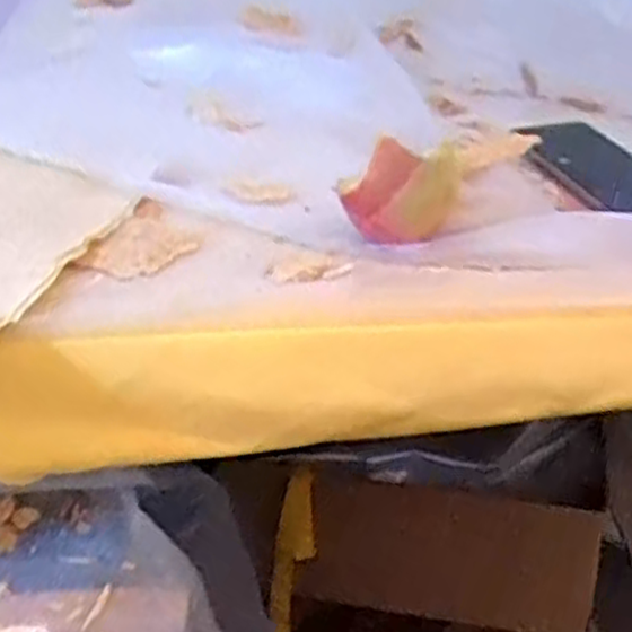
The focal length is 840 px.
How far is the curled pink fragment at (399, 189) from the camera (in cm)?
51.4
